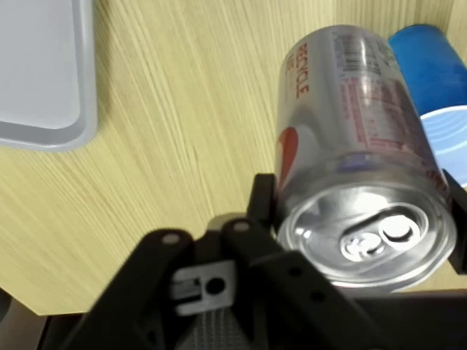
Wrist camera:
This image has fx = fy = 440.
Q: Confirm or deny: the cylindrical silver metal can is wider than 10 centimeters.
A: no
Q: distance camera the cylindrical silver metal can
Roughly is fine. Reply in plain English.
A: The distance from the camera to the cylindrical silver metal can is 14 centimeters.
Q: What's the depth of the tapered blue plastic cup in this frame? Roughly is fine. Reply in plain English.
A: The tapered blue plastic cup lies at roughly 29 centimeters from the camera.
